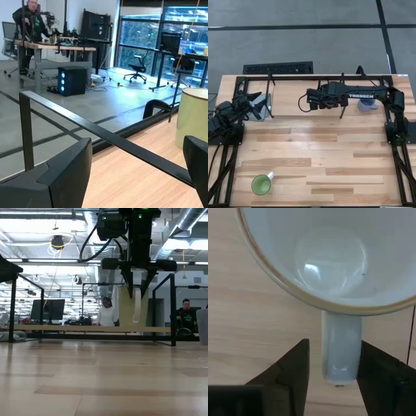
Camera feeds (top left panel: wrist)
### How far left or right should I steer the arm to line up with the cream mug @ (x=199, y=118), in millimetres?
right 137

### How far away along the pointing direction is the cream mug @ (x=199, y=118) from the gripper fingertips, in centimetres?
24.0

